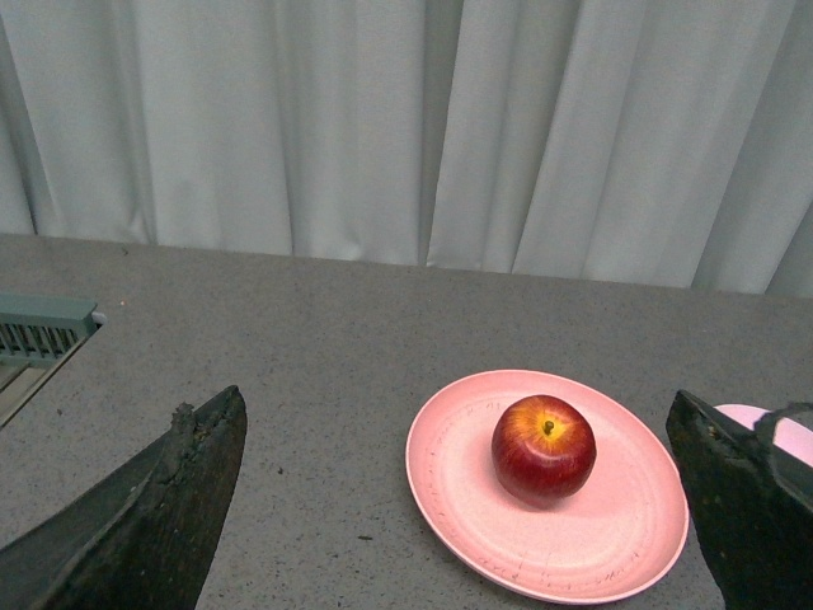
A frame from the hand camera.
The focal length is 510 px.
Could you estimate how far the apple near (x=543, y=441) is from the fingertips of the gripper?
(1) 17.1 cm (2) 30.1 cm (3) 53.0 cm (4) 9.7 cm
(2) 30.1 cm
